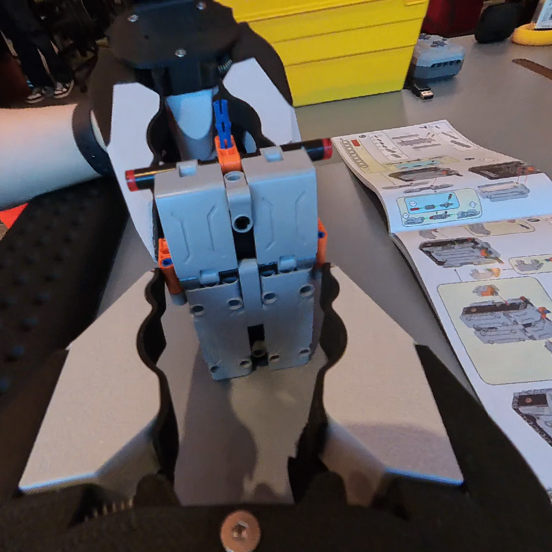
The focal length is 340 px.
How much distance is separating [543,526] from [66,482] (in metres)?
0.080

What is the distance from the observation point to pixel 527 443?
6.18 inches

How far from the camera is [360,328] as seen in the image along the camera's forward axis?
0.099 m

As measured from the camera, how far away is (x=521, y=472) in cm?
6.4

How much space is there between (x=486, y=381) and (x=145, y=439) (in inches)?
6.91

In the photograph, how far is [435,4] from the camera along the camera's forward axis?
3.206 meters

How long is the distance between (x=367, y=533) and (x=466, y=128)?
431 millimetres

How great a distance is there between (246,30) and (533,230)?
8.90 inches

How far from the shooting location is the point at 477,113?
1.354 ft

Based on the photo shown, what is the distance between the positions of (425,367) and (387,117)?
406 millimetres

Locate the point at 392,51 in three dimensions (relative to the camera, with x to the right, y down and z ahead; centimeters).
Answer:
(13.6, -26.7, 44.3)

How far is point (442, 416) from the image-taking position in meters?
0.073

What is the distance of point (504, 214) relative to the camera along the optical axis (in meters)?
0.272

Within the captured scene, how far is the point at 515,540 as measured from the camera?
0.054 m

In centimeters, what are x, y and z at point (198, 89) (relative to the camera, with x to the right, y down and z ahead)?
(-4.7, -10.9, 20.5)

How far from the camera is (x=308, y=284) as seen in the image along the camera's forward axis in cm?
14.6

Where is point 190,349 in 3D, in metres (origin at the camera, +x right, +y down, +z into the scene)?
(-0.053, 0.046, 0.202)

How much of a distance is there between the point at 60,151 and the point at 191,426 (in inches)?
10.28
